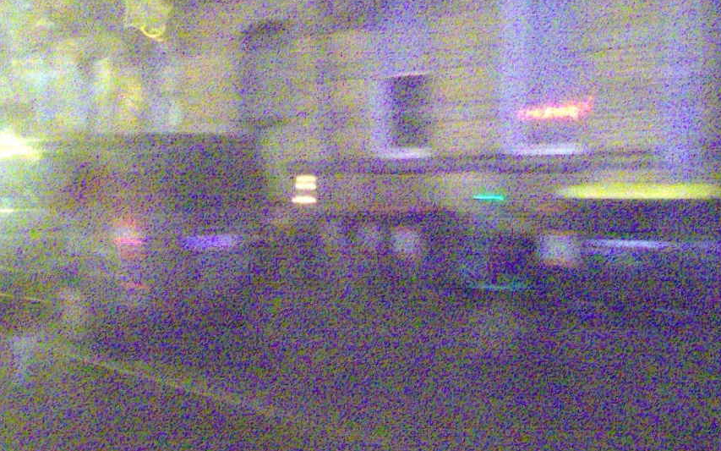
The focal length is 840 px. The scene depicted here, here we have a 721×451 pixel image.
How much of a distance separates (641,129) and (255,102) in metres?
6.84

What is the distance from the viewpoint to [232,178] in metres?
7.92

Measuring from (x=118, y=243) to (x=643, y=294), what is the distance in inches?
183

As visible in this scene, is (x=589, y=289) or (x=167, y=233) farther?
(x=589, y=289)

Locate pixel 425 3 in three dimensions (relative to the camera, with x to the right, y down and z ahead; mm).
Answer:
(880, -2876, 11088)

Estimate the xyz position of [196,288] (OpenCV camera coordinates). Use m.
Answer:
(-1.47, 0.54, 7.72)

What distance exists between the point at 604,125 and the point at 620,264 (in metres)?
2.17

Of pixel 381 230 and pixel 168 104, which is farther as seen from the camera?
pixel 168 104

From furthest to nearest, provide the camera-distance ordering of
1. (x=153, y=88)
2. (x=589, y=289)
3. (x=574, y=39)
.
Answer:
(x=153, y=88), (x=574, y=39), (x=589, y=289)

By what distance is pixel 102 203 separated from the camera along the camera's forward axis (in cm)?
751

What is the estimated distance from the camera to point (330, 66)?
39.8 ft

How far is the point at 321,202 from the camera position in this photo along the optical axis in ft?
40.4

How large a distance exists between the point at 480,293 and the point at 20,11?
13443 mm

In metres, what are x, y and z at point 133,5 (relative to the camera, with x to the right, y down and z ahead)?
(-3.92, -3.70, 14.55)

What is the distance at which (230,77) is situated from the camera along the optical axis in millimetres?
13582

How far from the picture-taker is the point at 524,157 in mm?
9806

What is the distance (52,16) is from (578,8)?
12.2 m

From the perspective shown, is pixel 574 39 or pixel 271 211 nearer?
pixel 271 211

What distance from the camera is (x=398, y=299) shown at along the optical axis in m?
9.88

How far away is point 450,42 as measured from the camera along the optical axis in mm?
10583

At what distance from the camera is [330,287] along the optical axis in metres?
11.0

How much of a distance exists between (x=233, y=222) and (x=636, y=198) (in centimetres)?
371

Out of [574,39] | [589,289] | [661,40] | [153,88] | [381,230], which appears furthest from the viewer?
[153,88]
